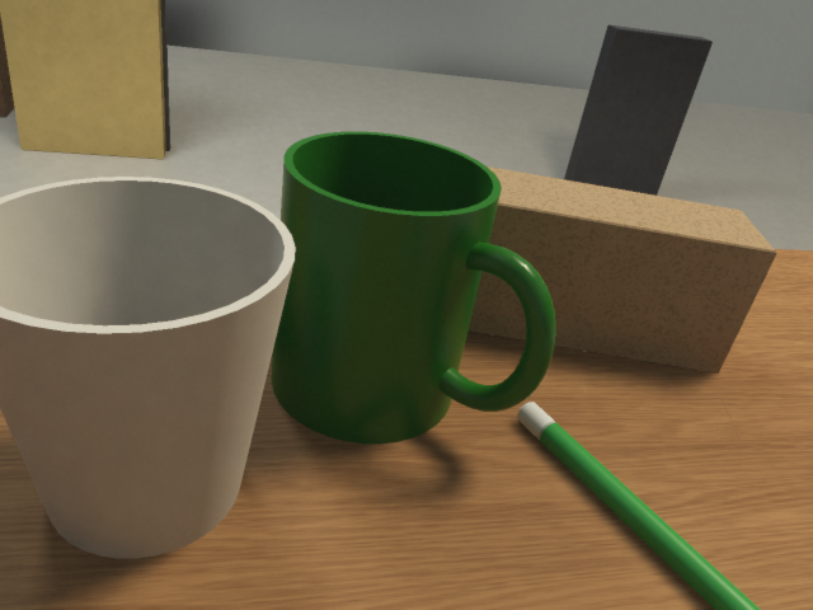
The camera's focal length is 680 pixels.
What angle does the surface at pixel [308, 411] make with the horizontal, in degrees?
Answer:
90°.
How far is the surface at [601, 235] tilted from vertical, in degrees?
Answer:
0°.
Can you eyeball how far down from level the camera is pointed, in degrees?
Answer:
31°.
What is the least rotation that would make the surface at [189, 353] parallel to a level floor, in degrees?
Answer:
82°.
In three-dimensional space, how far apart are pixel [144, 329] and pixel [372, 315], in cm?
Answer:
9.3 cm.
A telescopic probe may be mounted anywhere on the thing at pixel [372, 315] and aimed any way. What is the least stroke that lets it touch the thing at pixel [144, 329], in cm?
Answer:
1.5 cm.
